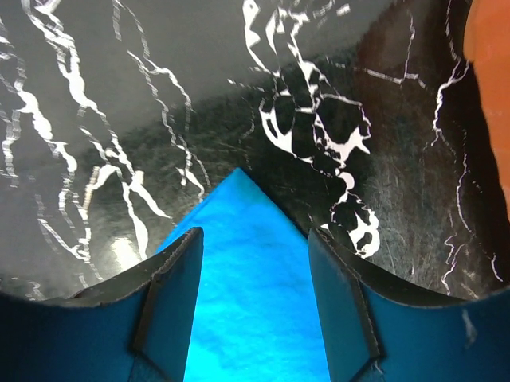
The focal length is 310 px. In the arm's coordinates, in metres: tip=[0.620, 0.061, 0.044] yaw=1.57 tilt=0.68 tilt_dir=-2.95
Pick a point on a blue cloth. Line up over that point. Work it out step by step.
Blue cloth: pixel (256, 332)
Going straight down, the gripper lands at: (263, 218)
Offset right in the picture ≈ -0.005 m
Offset up in the picture ≈ -0.075 m
Picture right, in the arm's axes = (cos(yaw), sin(yaw)) = (cos(1.57), sin(1.57)) = (0.001, 1.000)
Picture up, in the arm's axes = (-sin(yaw), cos(yaw)) = (-1.000, 0.001)
Move = offset right × picture right + offset up × picture up = -0.005 × (0.001, 1.000) + (-0.075) × (-1.000, 0.001) = (0.075, -0.005) m
Target = tip + move = (0.620, 0.061) + (0.075, -0.005) = (0.695, 0.056) m
Distance to move = √(0.075² + (-0.005)²) = 0.075 m
Lined up before the move (within 0.02 m)? 0.075 ≥ 0.02, so no
